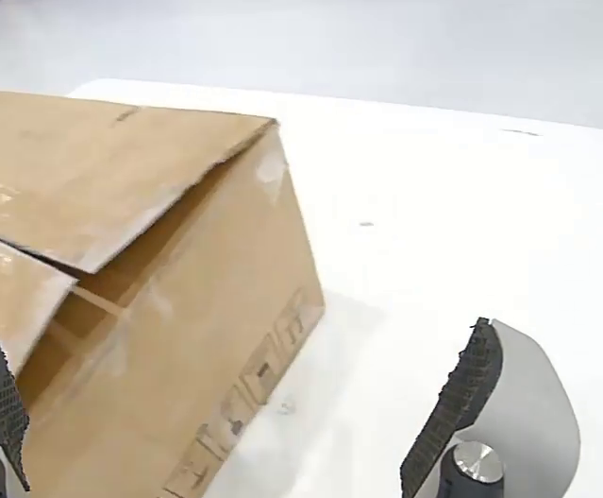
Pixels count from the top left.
**Judging by depth only, is the spot at pixel <376, 238> nearer to the viewer than the spot at pixel <58, 241>?**
No

**Quick one: depth of the spot at pixel <176, 167>? Answer in centimetres. Roughly is fine. Just the number.**
20

**Distance of the spot at pixel <270, 359> from the lens? Answer in centimetres. Roughly is fine. Just the number.**
29

